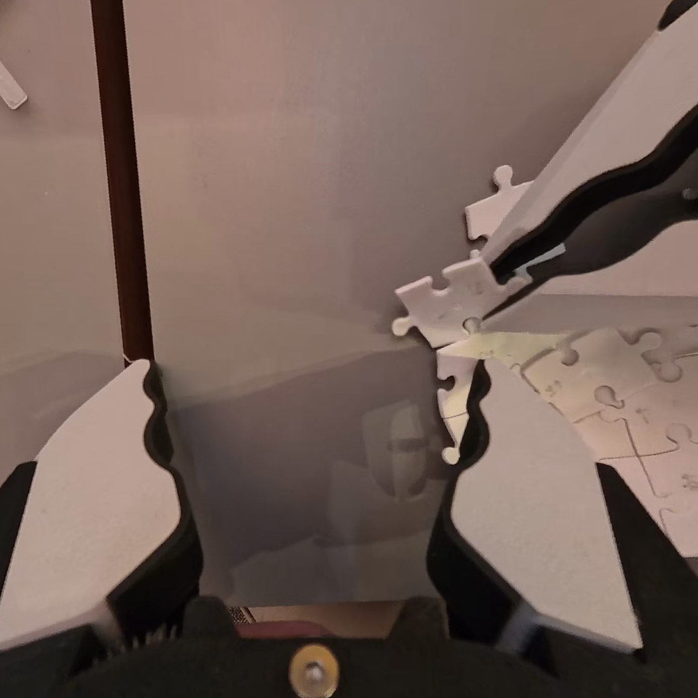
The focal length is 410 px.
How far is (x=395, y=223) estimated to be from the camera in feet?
0.464

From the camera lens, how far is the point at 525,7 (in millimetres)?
142

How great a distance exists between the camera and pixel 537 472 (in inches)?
3.26

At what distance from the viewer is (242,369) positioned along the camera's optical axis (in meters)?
0.138

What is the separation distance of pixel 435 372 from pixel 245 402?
0.067m

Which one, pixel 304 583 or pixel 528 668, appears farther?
pixel 304 583

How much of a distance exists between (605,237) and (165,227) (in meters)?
0.145

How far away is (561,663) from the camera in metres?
0.052

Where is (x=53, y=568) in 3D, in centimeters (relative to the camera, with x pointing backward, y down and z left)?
(-5.7, 3.4, 4.6)

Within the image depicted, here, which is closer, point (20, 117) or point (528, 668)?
point (528, 668)

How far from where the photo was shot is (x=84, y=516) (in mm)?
66

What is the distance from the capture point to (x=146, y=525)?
0.215 ft

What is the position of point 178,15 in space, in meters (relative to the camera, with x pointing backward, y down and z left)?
(-0.131, -0.100, 0.053)

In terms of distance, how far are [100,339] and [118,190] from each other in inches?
2.08

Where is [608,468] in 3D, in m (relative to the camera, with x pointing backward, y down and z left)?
(-0.085, 0.025, -0.051)

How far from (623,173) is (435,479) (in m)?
0.102

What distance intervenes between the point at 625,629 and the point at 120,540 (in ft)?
0.252

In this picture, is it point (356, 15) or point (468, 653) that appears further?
point (356, 15)

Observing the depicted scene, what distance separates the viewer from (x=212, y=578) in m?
0.141

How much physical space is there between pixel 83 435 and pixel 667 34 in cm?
14.8

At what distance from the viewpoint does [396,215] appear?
14.1cm
